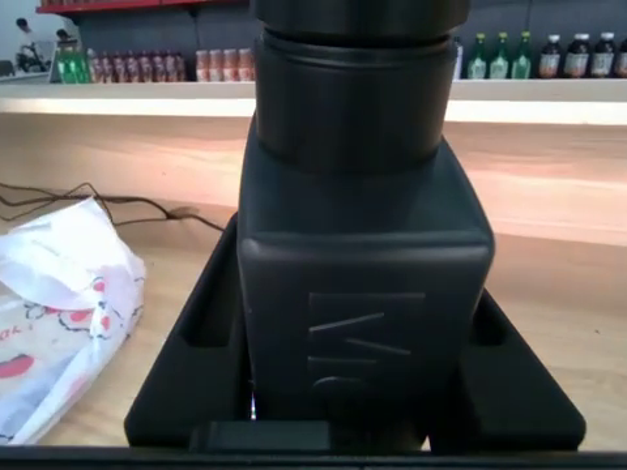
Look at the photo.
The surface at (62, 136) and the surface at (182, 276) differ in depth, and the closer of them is the surface at (182, 276).
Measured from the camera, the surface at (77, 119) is sixty-four centimetres away.
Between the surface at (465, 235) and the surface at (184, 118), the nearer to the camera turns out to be the surface at (465, 235).
